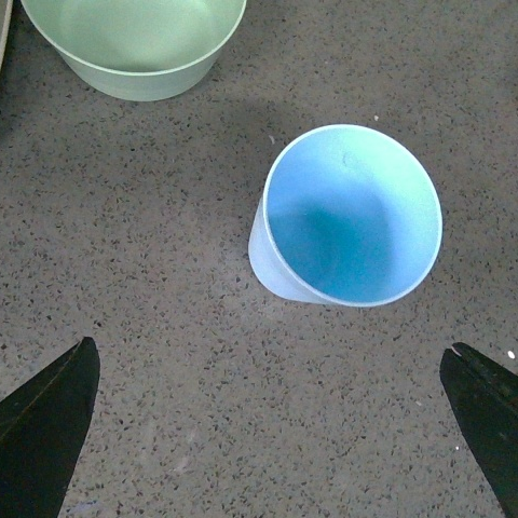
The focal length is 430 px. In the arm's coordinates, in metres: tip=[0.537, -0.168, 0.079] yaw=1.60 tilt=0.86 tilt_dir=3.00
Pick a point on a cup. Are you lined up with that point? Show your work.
Cup: at (381, 247)
Where the gripper would land if lowered vertically: (188, 382)
Gap right in the image ≈ 0.082 m
Gap up in the image ≈ 0.062 m
Image right, in the arm's axes = (cos(yaw), sin(yaw)) = (cos(1.60), sin(1.60)) = (-0.029, 1.000)
Image up, in the arm's axes = (-sin(yaw), cos(yaw)) = (-1.000, -0.029)
Move = gap right × image right + gap up × image up = 0.082 × (-0.029, 1.000) + 0.062 × (-1.000, -0.029) = (-0.064, 0.080) m
Goal = tip + move = (0.537, -0.168) + (-0.064, 0.080) = (0.473, -0.088) m
Length of the move = √((-0.064)² + 0.080²) = 0.102 m
Lined up (within 0.02 m)? 0.102 ≥ 0.02, so no
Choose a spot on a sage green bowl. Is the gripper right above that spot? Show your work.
Sage green bowl: at (134, 49)
Where the gripper would land if lowered vertically: (188, 382)
Gap right in the image ≈ -0.045 m
Gap up in the image ≈ 0.195 m
Image right, in the arm's axes = (cos(yaw), sin(yaw)) = (cos(1.60), sin(1.60)) = (-0.029, 1.000)
Image up, in the arm's axes = (-sin(yaw), cos(yaw)) = (-1.000, -0.029)
Move = gap right × image right + gap up × image up = -0.045 × (-0.029, 1.000) + 0.195 × (-1.000, -0.029) = (-0.194, -0.051) m
Goal = tip + move = (0.537, -0.168) + (-0.194, -0.051) = (0.343, -0.219) m
Length of the move = √((-0.194)² + (-0.051)²) = 0.201 m
Lined up (within 0.02 m)? 0.201 ≥ 0.02, so no
